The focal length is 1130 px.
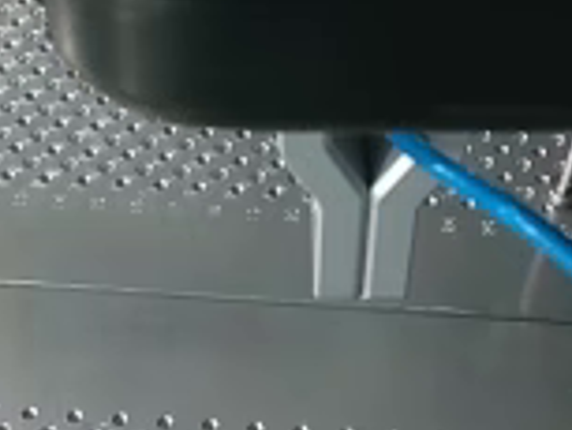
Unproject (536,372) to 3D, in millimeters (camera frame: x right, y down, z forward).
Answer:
(115, 72, 521)

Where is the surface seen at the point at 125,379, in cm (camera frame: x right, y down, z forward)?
(-7.3, 7.4, 51.2)

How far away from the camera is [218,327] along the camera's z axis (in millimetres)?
531

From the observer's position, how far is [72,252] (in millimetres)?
558

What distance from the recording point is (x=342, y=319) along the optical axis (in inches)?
21.12

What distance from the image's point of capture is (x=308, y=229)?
1.876ft

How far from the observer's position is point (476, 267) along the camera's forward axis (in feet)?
1.83

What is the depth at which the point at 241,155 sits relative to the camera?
0.60 m

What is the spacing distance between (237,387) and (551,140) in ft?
0.76

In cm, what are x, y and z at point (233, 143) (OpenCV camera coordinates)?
(-2.8, -3.8, 61.0)

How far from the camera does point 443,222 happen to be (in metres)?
0.58

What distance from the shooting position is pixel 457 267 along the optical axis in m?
0.56

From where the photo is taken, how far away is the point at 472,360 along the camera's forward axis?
0.52m

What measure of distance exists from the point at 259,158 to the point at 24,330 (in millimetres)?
156

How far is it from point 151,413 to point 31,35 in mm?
267

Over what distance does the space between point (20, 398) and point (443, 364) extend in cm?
19.1
